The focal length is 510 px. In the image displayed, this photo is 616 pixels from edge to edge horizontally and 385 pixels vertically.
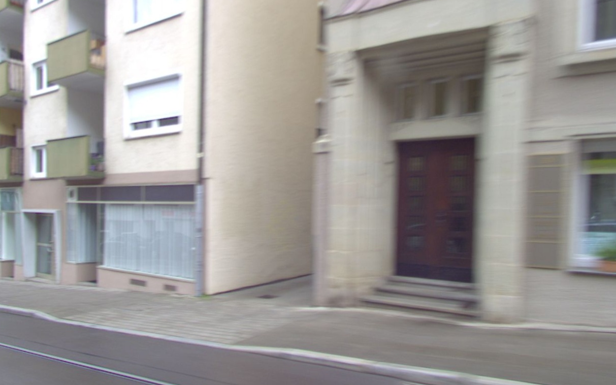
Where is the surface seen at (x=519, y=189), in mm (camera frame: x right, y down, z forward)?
(2902, -30, 7270)

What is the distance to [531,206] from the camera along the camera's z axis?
721cm

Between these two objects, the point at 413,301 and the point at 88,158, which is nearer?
the point at 413,301

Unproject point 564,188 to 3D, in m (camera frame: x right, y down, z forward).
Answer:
(3.42, -0.05, 7.09)

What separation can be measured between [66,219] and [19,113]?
19.8ft

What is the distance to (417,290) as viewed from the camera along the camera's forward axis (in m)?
8.53

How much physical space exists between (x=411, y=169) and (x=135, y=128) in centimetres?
735

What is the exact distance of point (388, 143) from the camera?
30.2 ft

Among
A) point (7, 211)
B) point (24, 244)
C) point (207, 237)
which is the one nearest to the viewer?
point (207, 237)

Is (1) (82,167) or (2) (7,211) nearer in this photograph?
(1) (82,167)

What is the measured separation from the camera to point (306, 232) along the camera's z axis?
551 inches

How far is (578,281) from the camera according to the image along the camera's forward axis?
6923 mm

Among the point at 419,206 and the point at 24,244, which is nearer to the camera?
the point at 419,206

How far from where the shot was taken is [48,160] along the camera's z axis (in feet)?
45.1

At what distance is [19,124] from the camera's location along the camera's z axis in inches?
696

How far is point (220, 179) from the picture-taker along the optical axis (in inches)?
438

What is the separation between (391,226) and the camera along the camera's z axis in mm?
9157

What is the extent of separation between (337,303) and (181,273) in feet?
15.0

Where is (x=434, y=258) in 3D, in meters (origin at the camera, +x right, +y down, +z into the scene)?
(2.18, 1.12, 8.91)

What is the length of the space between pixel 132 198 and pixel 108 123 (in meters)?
2.19

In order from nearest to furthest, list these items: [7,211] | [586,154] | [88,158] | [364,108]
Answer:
[586,154] → [364,108] → [88,158] → [7,211]

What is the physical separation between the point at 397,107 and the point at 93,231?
9729 millimetres

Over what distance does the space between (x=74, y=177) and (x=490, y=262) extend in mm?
10913
